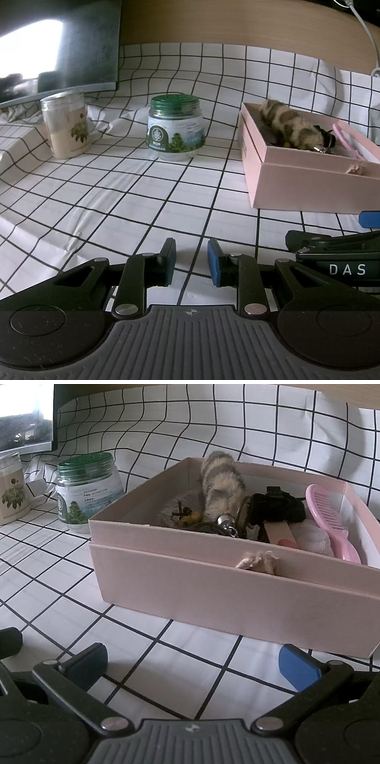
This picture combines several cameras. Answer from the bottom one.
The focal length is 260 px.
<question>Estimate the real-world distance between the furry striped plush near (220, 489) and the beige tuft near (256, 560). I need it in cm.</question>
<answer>8.3 cm.</answer>
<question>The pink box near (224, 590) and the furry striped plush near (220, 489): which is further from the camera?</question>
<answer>The furry striped plush.</answer>
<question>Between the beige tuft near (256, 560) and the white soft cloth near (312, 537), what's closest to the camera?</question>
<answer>The beige tuft.</answer>
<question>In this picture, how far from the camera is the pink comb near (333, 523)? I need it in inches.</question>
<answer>7.6 in.</answer>
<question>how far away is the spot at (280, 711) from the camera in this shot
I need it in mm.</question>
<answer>59 mm.</answer>
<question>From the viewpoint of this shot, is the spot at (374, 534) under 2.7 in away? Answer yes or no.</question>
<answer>No.</answer>
